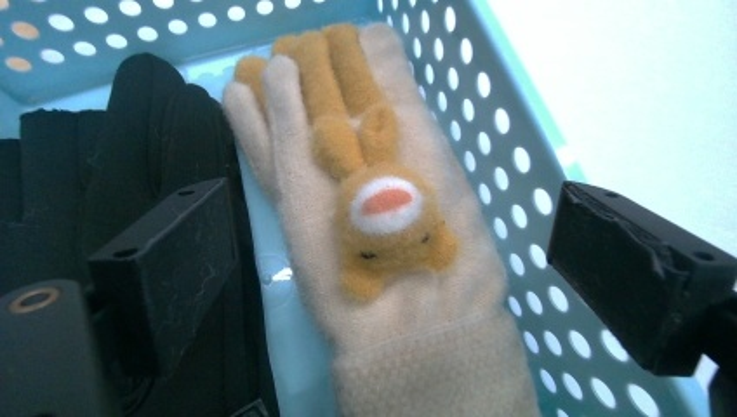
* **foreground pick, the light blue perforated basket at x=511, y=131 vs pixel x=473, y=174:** light blue perforated basket at x=511, y=131
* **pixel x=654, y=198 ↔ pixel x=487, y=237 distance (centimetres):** 12
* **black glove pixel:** x=164, y=131
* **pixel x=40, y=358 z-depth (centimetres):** 5
